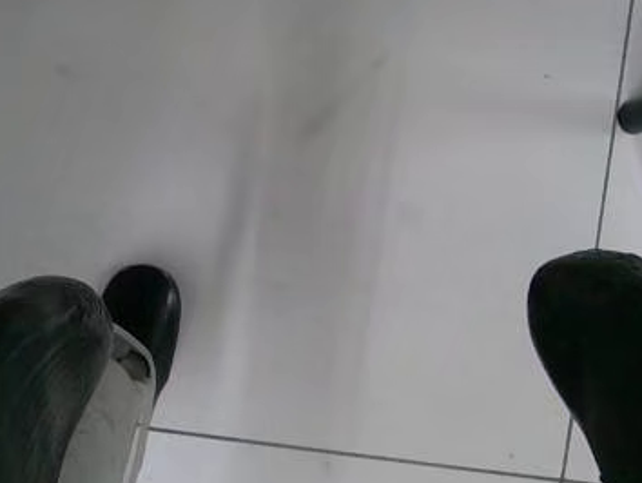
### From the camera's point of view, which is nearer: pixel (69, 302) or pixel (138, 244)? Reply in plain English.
Between pixel (69, 302) and pixel (138, 244), the one that comes first in depth is pixel (69, 302).

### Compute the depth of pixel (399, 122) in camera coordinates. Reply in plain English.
Looking through the camera, pixel (399, 122) is about 637 mm away.

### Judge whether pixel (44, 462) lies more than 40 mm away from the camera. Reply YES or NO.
YES

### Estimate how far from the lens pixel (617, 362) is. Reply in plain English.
Measured from the camera, pixel (617, 362) is 86 mm away.

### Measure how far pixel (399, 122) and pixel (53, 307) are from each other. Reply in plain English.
The real-world distance between pixel (399, 122) and pixel (53, 307) is approximately 572 mm.

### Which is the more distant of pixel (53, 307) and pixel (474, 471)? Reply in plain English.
Of pixel (53, 307) and pixel (474, 471), the camera is farther from pixel (474, 471).

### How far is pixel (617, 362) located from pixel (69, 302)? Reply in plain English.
The distance from pixel (617, 362) to pixel (69, 302) is 65 mm.

